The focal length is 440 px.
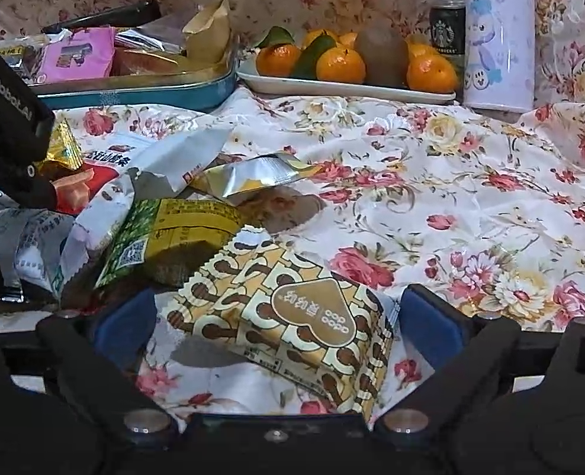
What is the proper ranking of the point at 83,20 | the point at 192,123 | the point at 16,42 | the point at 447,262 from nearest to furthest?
the point at 447,262 < the point at 192,123 < the point at 16,42 < the point at 83,20

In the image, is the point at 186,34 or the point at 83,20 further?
the point at 83,20

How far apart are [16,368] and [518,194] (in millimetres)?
247

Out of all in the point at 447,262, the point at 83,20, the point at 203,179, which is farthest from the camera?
the point at 83,20

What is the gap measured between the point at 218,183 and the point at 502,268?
0.132 meters

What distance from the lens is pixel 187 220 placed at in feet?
0.539

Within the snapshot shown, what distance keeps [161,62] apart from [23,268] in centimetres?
23.4

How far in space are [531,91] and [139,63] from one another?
331mm

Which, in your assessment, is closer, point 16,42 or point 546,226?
point 546,226

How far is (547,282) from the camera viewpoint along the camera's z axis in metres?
0.168

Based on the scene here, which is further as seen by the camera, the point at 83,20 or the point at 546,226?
the point at 83,20

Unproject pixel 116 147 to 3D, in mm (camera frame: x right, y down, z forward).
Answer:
(-117, -58, 273)

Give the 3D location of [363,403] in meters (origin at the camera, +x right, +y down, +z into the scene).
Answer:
(0.019, 0.046, 0.115)

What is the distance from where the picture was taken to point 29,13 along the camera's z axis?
429 millimetres

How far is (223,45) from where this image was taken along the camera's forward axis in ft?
1.147

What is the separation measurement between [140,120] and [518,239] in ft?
0.827

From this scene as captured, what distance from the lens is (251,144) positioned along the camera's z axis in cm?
27.3

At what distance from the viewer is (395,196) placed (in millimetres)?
224

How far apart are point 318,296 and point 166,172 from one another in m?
0.117

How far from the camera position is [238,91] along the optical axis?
12.90 inches

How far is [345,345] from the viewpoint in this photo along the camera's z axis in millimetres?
116

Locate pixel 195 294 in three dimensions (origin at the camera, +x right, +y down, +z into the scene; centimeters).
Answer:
(-2.8, 1.7, 12.7)

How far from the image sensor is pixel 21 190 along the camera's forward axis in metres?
0.160
